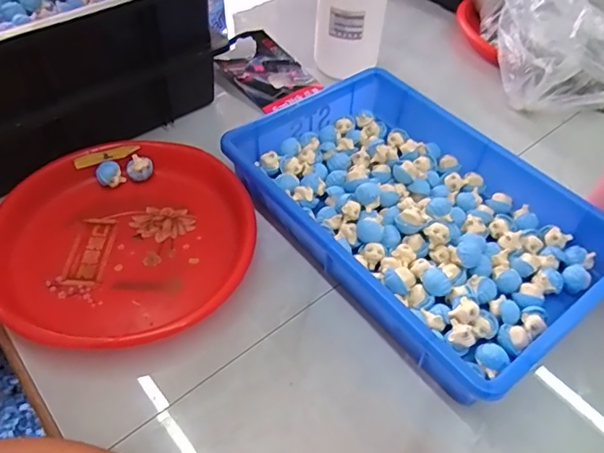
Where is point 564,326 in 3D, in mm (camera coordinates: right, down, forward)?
(213, 81, 415)

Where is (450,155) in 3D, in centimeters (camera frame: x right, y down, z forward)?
(17.1, -8.2, 58.9)

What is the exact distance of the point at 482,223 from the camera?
52.7cm

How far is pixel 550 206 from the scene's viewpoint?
20.78 inches

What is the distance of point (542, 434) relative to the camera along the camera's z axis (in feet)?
1.367

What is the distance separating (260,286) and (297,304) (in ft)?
0.135

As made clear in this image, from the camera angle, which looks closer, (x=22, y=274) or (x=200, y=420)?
(x=200, y=420)

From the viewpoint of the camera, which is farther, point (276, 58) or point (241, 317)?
point (276, 58)

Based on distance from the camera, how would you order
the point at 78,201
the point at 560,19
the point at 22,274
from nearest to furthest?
the point at 22,274 → the point at 78,201 → the point at 560,19

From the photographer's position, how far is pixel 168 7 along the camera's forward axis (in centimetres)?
52.2

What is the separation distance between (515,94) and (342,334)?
42.5 cm

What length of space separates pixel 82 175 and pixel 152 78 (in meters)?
0.132

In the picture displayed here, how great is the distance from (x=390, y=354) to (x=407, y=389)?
0.106 feet

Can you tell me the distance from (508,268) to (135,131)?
0.445m

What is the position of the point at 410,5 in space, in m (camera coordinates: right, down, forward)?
(0.183, -0.374, 0.860)

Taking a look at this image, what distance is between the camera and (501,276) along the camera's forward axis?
49.1 cm

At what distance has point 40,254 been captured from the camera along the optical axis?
1.605 feet

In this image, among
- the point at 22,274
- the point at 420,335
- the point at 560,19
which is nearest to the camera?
the point at 420,335

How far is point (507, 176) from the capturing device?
553 millimetres

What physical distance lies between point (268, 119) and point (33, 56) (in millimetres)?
238

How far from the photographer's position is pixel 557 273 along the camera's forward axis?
49.5 cm

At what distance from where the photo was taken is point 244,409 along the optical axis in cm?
41.9

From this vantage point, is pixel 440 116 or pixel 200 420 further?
pixel 440 116
